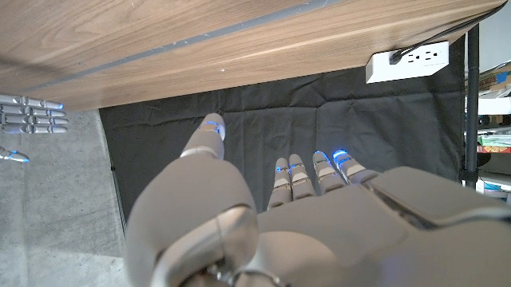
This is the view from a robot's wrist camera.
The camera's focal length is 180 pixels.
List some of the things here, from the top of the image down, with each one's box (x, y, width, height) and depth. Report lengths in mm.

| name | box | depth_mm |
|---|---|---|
| black power cord | [390, 1, 118, 64] | 386 |
| black fabric curtain | [100, 38, 364, 180] | 526 |
| white power strip | [366, 41, 83, 43] | 392 |

